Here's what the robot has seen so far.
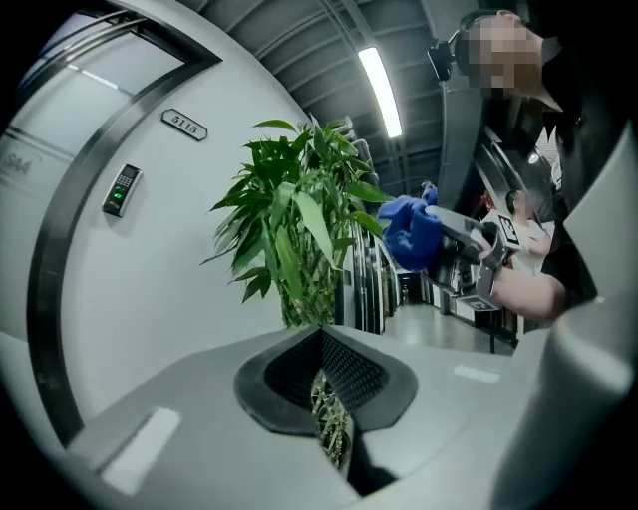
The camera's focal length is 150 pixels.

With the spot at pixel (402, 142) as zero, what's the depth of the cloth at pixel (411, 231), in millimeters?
-1702 mm
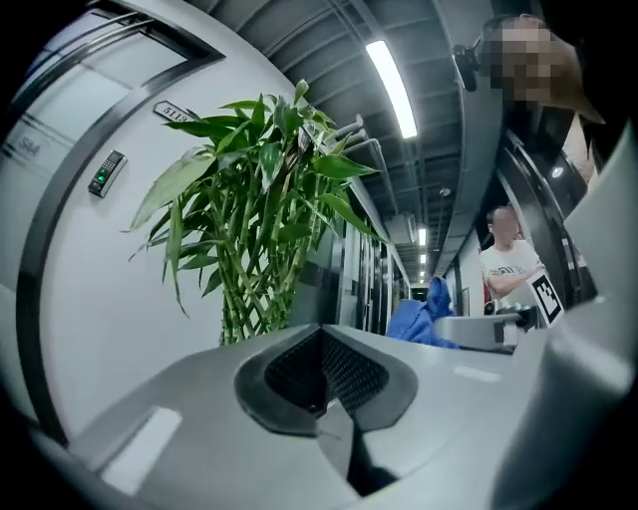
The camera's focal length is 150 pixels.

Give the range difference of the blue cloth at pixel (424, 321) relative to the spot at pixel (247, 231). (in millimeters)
-230 mm
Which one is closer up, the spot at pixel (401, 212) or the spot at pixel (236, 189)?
the spot at pixel (236, 189)
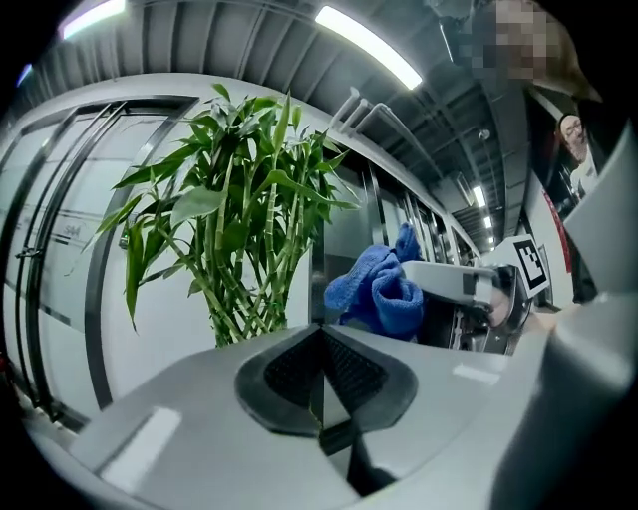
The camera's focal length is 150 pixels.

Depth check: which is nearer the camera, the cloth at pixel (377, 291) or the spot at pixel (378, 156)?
the cloth at pixel (377, 291)
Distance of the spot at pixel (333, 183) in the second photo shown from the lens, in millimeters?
566 mm
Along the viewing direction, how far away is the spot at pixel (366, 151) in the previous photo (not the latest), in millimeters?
2050 mm
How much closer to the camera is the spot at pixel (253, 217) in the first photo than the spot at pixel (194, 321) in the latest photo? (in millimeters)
154 mm
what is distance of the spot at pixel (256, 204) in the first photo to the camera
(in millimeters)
414 mm
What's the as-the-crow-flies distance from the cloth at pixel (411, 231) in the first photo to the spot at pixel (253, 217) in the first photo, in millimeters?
345 mm
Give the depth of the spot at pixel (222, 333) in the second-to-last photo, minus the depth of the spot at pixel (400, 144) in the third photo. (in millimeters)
-1576 mm
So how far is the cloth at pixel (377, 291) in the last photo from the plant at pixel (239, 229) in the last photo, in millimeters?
241 mm
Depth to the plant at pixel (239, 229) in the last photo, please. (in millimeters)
248 mm
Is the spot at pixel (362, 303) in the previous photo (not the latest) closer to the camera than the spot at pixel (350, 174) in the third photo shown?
no
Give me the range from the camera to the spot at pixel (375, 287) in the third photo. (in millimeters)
117 mm
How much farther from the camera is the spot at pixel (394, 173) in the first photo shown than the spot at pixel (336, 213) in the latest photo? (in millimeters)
1353 mm
